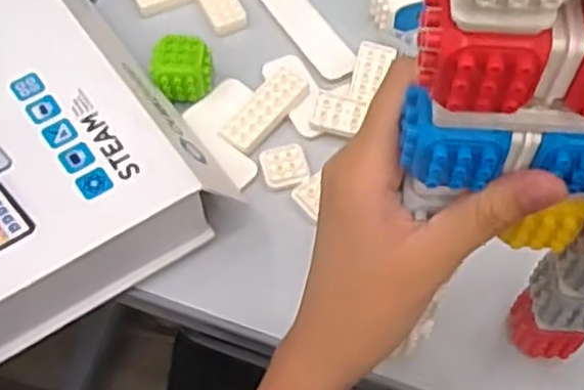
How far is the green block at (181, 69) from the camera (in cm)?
47.1
